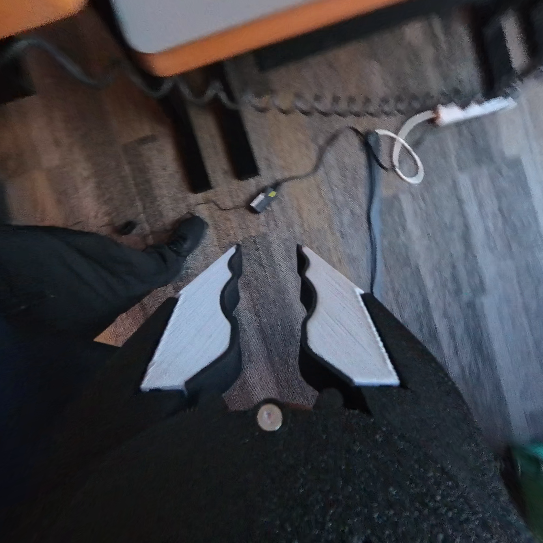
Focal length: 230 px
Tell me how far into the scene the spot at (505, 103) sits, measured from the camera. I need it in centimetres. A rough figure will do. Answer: 84 cm.
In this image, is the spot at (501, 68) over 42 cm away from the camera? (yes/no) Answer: Yes.
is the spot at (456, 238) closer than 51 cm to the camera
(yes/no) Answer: No.
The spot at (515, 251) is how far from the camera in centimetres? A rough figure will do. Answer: 91 cm.
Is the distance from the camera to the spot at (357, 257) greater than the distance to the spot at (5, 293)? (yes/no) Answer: Yes.
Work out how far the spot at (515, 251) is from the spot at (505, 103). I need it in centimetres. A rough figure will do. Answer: 56 cm.
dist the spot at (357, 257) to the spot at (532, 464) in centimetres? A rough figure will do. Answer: 102 cm.
